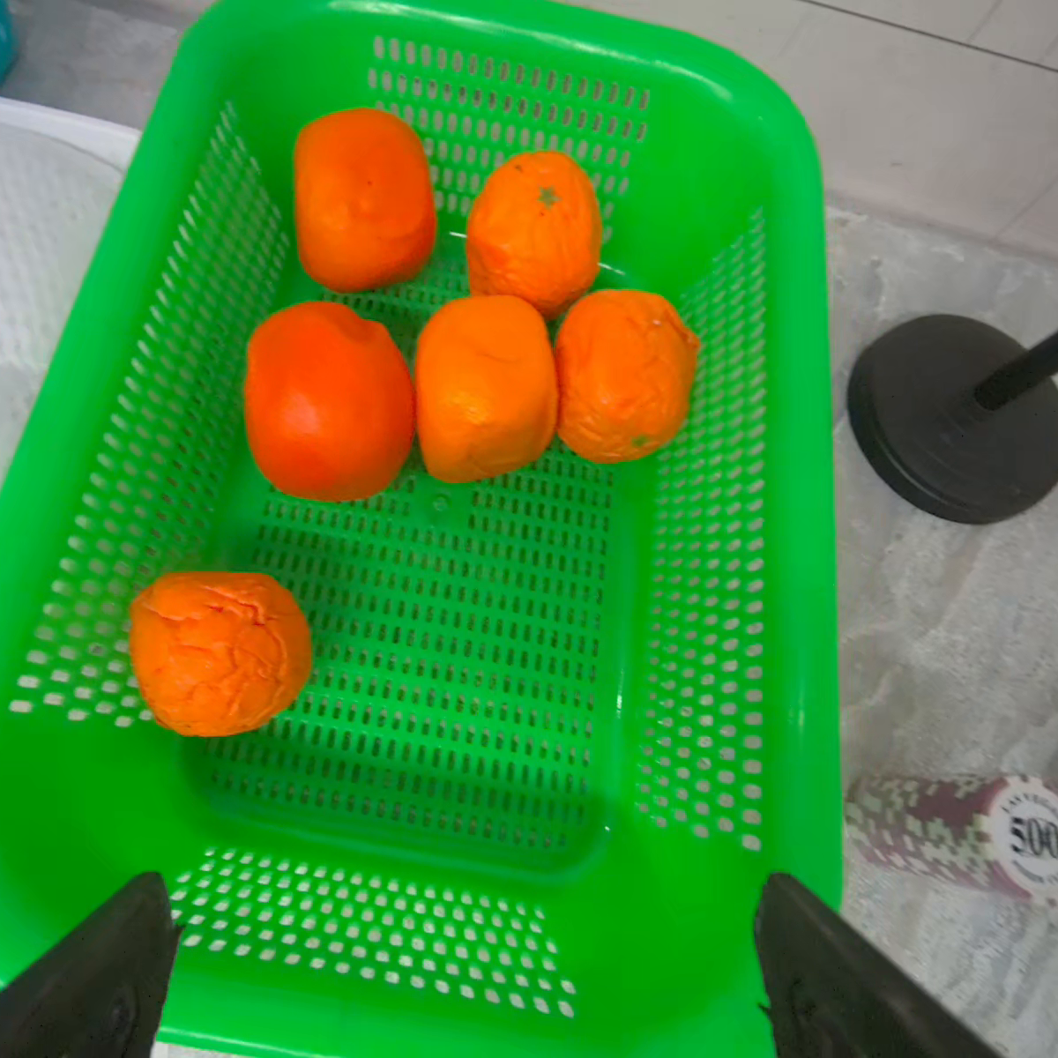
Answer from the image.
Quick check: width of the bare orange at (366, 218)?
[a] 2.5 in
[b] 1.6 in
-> [a]
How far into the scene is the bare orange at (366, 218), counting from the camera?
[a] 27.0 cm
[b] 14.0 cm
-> [a]
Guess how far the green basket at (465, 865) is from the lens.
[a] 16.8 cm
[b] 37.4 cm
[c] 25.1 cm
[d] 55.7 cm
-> [c]
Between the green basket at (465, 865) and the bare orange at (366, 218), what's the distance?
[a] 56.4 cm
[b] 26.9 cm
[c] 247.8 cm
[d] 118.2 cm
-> [b]
